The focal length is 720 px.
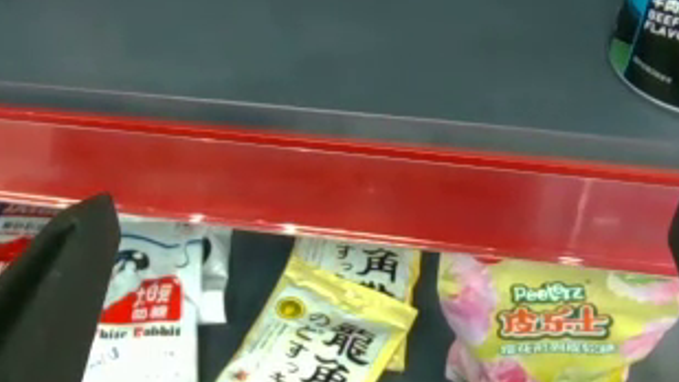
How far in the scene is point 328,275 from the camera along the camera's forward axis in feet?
2.28

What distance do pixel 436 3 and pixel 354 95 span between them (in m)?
0.07

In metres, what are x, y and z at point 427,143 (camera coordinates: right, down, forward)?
(0.031, -0.016, 0.255)

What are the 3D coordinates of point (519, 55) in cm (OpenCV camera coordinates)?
(6.9, -5.1, 27.8)

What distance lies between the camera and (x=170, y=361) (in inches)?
25.85

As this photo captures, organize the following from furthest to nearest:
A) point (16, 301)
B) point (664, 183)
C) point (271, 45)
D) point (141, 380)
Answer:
point (141, 380) > point (271, 45) > point (664, 183) > point (16, 301)

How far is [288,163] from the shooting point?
0.26 metres

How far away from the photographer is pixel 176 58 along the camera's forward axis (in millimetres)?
287

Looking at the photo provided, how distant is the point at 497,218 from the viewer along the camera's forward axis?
25.7cm

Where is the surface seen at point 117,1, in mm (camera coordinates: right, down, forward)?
(-96, -82, 317)

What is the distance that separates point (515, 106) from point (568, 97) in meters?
0.02

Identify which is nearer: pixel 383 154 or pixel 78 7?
pixel 383 154

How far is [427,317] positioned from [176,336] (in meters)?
0.24

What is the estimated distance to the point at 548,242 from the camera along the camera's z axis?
0.26m

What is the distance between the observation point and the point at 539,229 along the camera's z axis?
257 millimetres

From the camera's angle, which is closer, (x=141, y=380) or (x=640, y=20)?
(x=640, y=20)

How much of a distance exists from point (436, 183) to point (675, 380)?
111.2cm

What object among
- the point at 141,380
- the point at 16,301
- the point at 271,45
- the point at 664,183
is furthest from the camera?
the point at 141,380

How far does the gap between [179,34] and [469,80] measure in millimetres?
119

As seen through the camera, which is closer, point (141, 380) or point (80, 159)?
point (80, 159)

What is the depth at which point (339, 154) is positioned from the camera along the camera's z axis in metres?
0.26

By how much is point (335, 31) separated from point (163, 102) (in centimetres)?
7.5

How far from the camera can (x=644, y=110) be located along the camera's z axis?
0.26 metres
